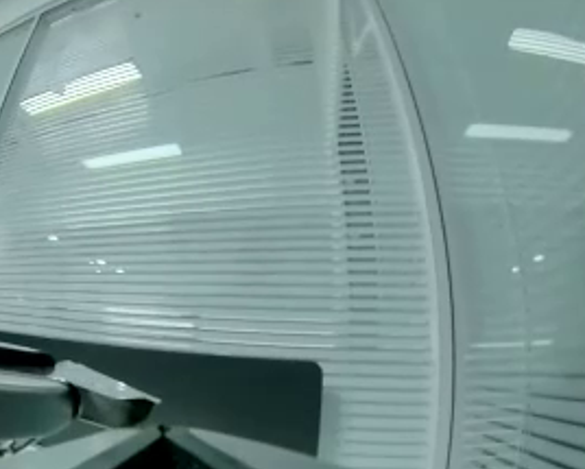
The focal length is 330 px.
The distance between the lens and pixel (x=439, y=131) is 0.686 meters.
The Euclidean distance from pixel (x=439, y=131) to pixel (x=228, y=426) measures 0.679 meters.
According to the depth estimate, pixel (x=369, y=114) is 0.724 meters from the camera.
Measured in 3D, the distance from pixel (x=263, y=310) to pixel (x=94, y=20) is 1.096 meters.
